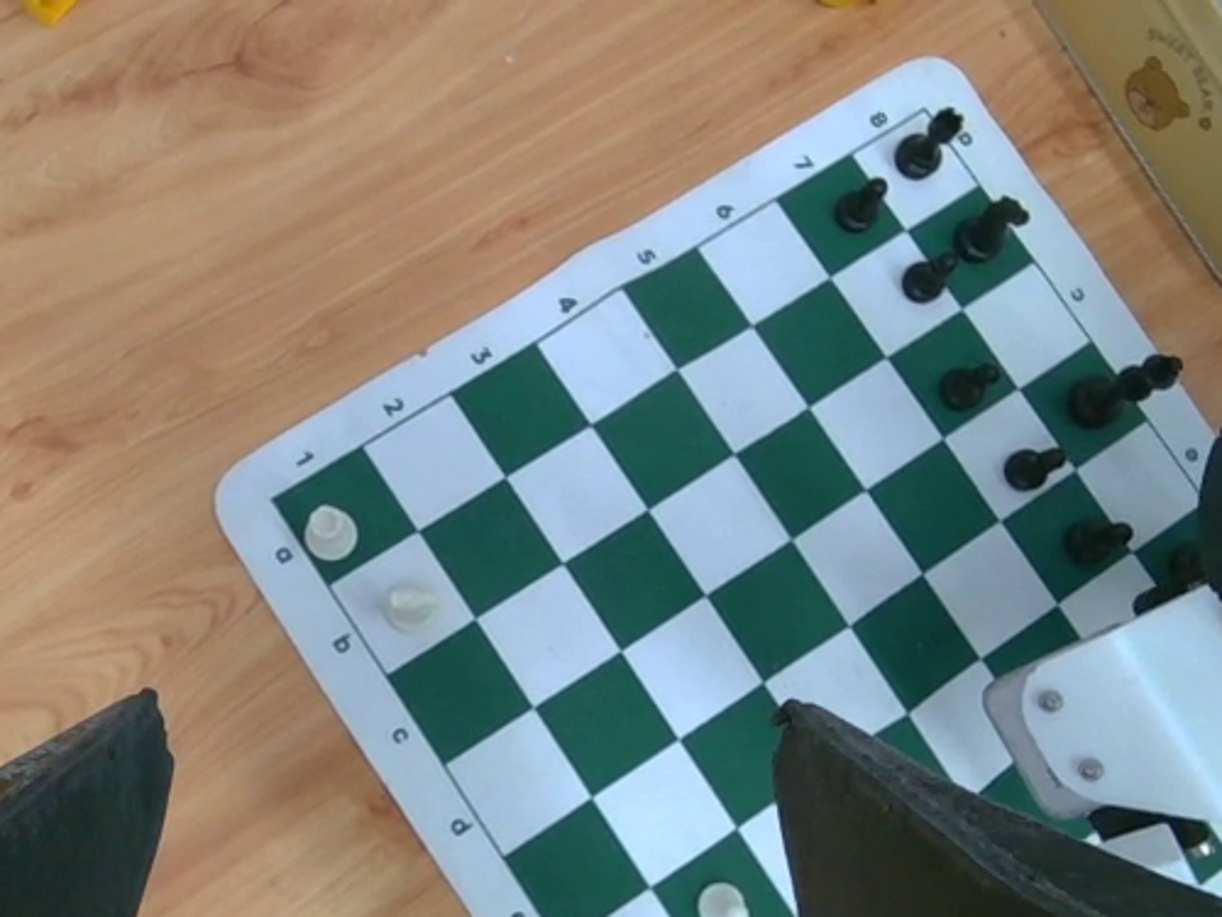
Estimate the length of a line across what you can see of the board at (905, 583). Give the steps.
Real size ≈ 33.4 cm
Endpoints: (448, 879), (1189, 401)
Size in pixels = √((1189 − 448)² + (879 − 401)²) = 882 px
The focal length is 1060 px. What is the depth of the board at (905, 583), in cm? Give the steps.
Distance = focal length × real size / size in pixels = 1060 × 33.4 / 882 = 40.1 cm
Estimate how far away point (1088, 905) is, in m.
0.081
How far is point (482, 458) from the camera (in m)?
0.380
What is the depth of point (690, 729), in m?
0.373
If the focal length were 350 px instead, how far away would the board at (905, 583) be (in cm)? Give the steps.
Distance = focal length × real size / size in pixels = 350 × 33.4 / 882 = 13.3 cm
